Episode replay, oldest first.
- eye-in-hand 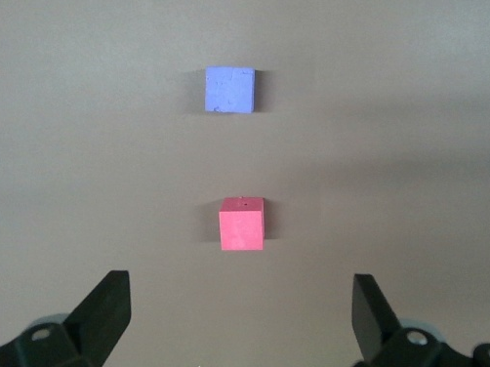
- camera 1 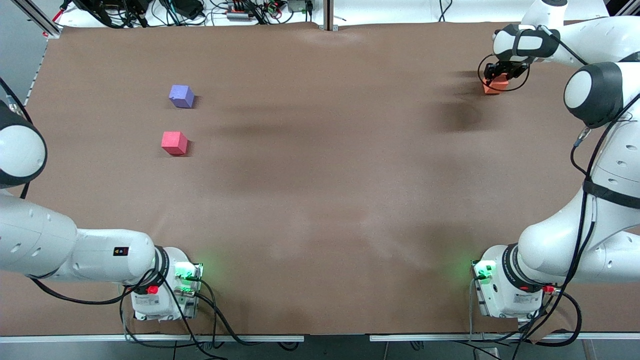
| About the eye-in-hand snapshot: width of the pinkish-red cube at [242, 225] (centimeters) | 6.4 |
